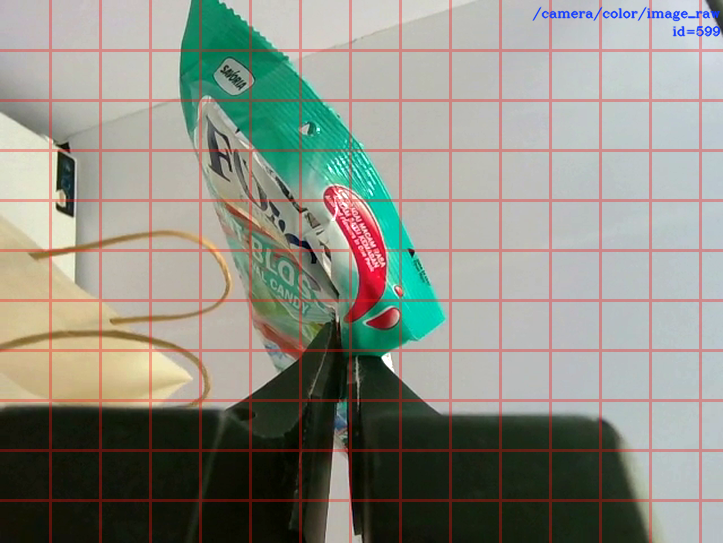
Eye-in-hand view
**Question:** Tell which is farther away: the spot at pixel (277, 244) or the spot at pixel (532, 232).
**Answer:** The spot at pixel (532, 232).

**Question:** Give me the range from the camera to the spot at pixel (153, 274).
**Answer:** 665 mm.

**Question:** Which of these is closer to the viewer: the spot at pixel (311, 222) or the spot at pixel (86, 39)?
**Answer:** The spot at pixel (311, 222).

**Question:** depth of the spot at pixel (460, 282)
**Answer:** 558 mm.

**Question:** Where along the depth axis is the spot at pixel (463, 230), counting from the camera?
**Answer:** 570 mm.

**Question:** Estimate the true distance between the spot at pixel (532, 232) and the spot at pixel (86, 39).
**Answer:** 638 mm.

